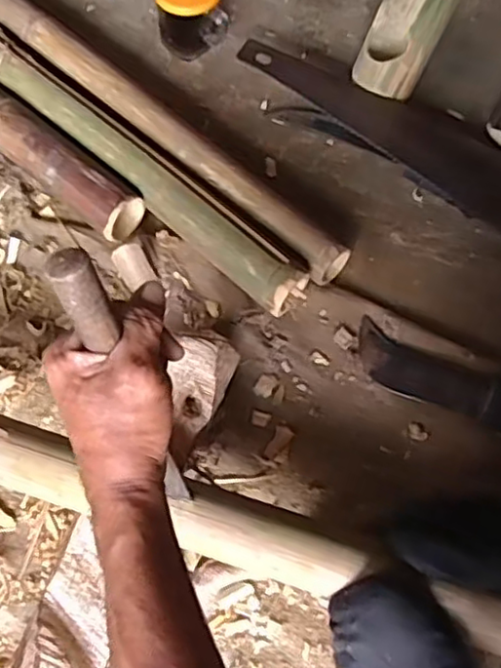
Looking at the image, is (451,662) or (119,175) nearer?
(451,662)

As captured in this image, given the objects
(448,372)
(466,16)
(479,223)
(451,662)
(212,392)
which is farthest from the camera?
(466,16)

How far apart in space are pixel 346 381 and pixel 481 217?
233mm

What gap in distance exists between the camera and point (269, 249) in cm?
64.2

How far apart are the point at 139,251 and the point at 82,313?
31.0cm

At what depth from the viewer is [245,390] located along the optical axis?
2.085ft

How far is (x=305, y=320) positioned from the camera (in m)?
0.67

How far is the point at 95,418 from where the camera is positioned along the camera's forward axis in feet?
1.20

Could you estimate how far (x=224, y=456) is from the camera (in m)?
0.61

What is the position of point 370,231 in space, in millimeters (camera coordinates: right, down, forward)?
(128, -112, 716)

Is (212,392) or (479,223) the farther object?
(479,223)

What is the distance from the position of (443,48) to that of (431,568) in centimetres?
63.2

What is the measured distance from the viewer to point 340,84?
739 millimetres

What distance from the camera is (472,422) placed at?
0.63 meters

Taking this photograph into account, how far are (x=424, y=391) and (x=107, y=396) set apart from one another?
371 millimetres

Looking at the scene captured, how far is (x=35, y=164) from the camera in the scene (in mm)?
668

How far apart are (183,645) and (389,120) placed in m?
0.58

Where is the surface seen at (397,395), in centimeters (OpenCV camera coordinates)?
(13.8, 5.8, 64.1)

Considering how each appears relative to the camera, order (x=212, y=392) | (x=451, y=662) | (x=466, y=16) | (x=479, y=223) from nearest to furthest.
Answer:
(x=451, y=662) → (x=212, y=392) → (x=479, y=223) → (x=466, y=16)

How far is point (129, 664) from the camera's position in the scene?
1.033 feet

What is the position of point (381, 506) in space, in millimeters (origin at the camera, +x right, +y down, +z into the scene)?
(115, 153, 601)

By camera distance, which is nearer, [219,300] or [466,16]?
[219,300]

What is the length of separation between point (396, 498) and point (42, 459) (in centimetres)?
31.5
